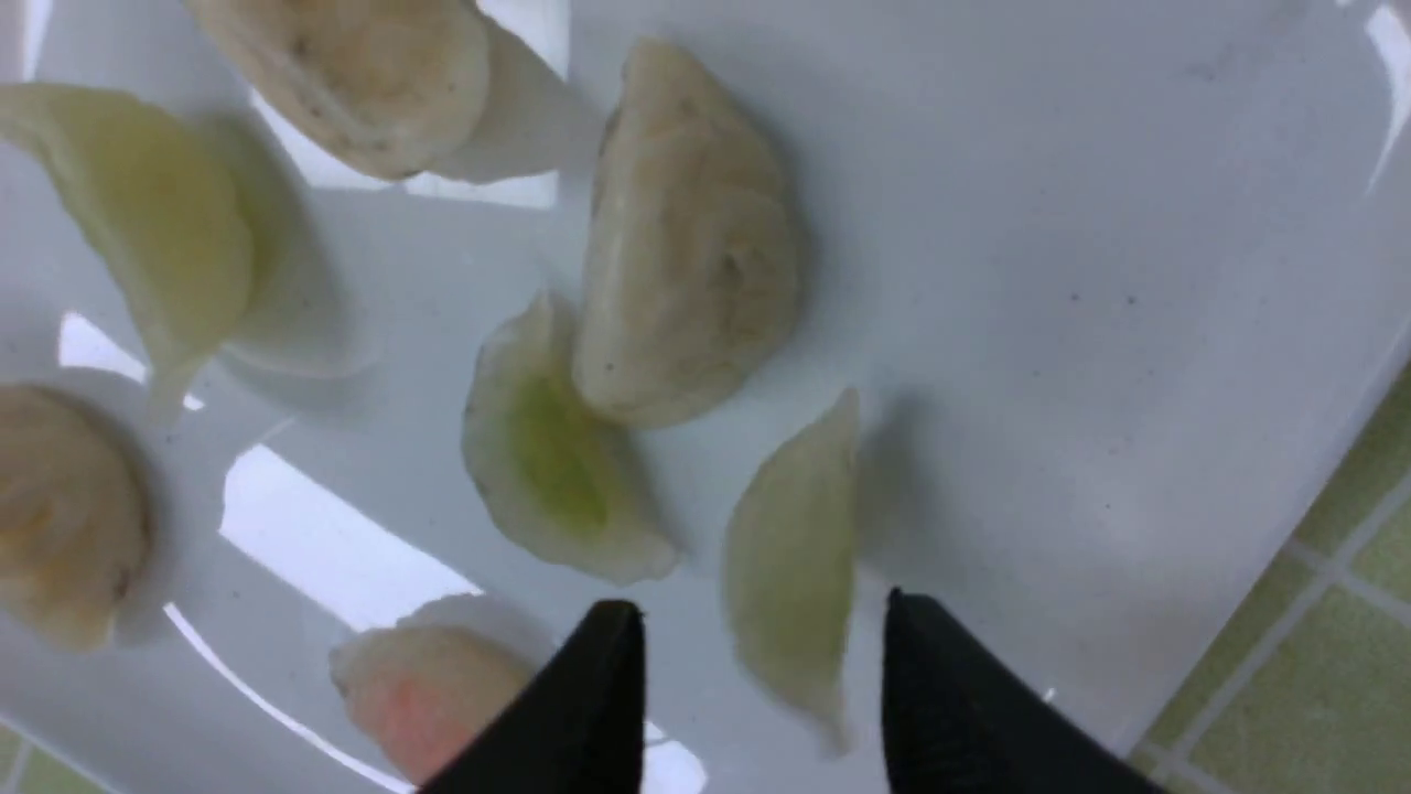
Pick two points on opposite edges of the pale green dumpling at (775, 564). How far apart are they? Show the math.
Physical size ≈ 2.1 cm
Endpoints: (723, 562), (853, 569)
Apparent size = √((853 − 723)² + (569 − 562)²) = 130 px
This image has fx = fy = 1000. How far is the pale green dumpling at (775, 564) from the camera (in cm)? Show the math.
Depth = focal length × physical size ÷ apparent size = 1000 × 2.1 ÷ 130 = 16.2 cm
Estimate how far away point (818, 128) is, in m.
0.148
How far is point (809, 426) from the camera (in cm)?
15.8
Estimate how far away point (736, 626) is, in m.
0.162
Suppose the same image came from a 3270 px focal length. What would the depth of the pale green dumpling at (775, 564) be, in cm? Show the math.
Depth = focal length × physical size ÷ apparent size = 3270 × 2.1 ÷ 130 = 52.8 cm
